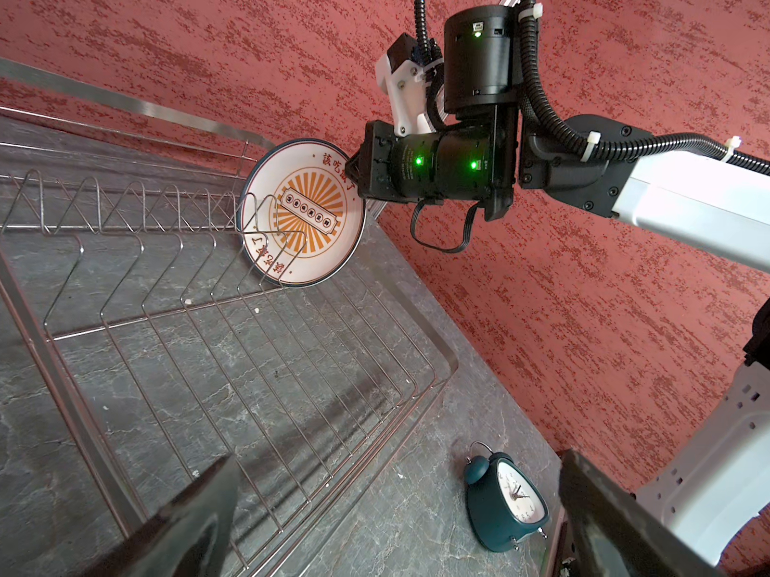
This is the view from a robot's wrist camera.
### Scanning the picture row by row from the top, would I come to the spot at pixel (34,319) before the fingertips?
Yes.

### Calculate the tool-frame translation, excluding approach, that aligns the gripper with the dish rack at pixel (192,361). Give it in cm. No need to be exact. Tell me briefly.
The gripper should go 19 cm left and 11 cm down.

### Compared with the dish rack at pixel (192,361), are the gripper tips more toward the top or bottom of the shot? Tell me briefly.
The gripper tips are nearer the bottom of the shot than the dish rack at pixel (192,361).

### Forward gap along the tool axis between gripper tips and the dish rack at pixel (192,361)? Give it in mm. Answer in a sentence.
The remaining forward travel before the fingers are even with the dish rack at pixel (192,361) is 183 mm.

